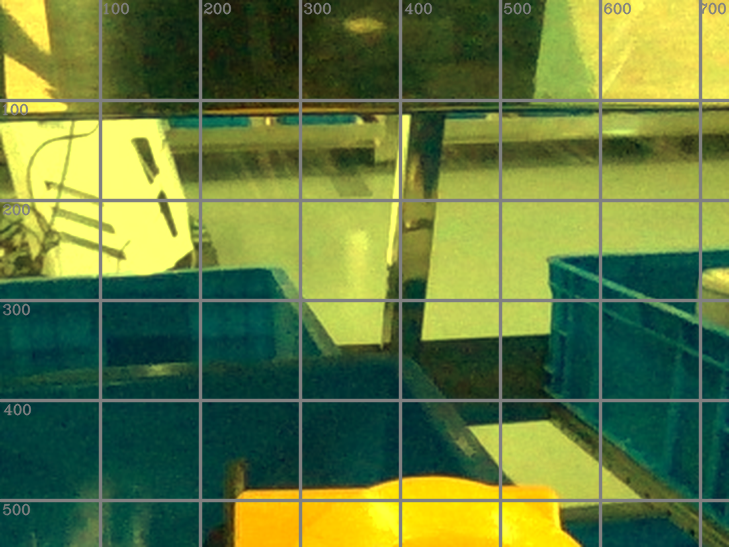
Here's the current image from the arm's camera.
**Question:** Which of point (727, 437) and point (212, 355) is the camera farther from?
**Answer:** point (212, 355)

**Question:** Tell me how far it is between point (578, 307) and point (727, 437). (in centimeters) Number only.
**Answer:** 29.3

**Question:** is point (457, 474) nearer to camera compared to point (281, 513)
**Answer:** No

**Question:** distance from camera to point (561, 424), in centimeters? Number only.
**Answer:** 96.0

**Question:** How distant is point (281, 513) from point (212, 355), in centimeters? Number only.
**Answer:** 91.2

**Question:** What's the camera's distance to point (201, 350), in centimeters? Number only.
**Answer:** 96.6

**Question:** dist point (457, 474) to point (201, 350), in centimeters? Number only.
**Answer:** 59.2

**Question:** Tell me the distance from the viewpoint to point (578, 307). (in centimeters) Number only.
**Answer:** 96.6

